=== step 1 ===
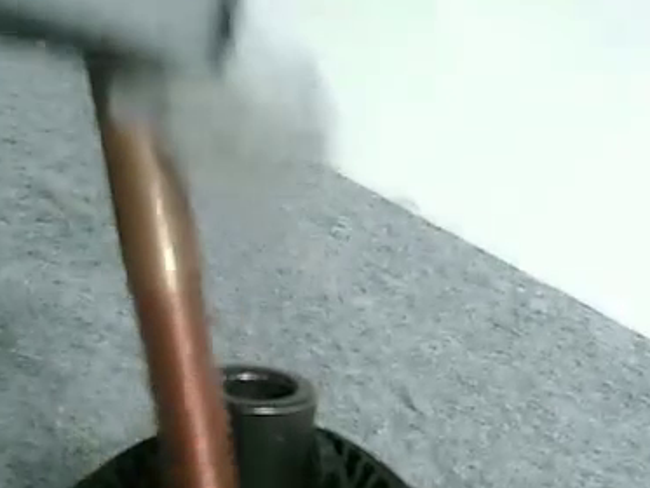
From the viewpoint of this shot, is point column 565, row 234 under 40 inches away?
Yes

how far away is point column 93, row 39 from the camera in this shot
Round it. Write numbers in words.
Four inches

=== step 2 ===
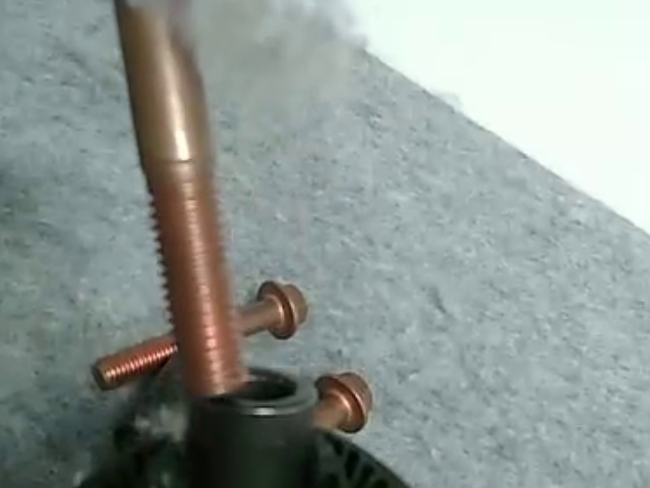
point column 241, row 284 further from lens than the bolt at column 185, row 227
Yes

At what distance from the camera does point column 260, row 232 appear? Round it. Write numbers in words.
Twelve inches

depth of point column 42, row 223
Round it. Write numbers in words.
Ten inches

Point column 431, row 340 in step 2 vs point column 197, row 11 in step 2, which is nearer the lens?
Point column 197, row 11 in step 2

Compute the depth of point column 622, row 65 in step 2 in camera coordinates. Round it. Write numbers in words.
Seventeen inches

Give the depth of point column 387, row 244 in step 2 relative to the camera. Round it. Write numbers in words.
Thirteen inches

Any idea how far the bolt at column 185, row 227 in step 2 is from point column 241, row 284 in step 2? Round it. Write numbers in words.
Six inches

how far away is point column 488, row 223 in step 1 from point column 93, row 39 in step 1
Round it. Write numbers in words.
Fifteen inches

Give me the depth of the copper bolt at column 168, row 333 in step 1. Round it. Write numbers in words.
Four inches

